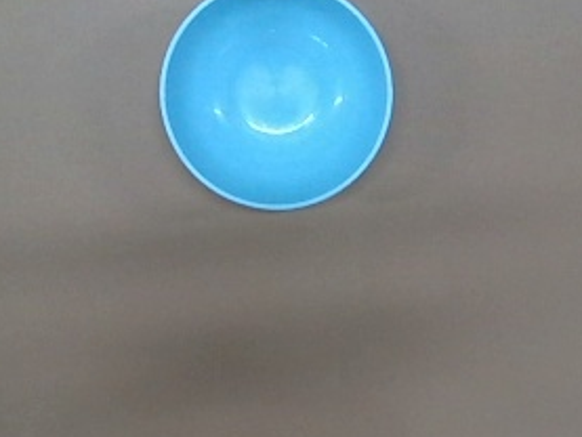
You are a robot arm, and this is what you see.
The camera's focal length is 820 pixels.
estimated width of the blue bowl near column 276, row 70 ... 13.4 cm.
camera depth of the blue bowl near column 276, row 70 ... 50.3 cm.
